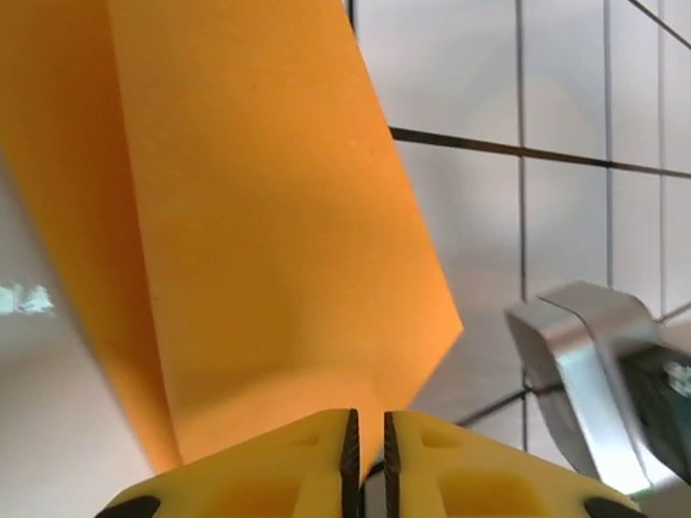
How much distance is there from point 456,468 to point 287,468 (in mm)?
21

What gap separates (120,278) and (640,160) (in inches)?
12.82

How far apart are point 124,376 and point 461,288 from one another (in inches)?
4.78

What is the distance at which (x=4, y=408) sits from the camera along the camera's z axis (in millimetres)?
100

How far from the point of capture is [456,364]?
0.654ft

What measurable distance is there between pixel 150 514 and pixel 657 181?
0.387 m

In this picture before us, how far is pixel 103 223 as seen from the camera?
0.110 meters

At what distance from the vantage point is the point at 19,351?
0.101 metres

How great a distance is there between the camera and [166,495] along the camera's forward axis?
0.221 ft

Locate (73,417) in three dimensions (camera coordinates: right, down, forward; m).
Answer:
(-0.051, 0.030, 0.108)

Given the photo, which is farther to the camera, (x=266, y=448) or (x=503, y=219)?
(x=503, y=219)

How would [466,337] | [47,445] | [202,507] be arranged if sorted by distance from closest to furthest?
[202,507]
[47,445]
[466,337]

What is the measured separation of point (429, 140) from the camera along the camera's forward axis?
18.4cm

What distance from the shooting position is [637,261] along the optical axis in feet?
1.107

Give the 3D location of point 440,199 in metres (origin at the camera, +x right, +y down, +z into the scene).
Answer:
(0.032, -0.020, 0.189)

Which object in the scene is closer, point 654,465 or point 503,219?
point 654,465

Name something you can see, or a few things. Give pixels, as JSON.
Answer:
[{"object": "paper", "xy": [239, 170]}]

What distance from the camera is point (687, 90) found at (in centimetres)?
41.5
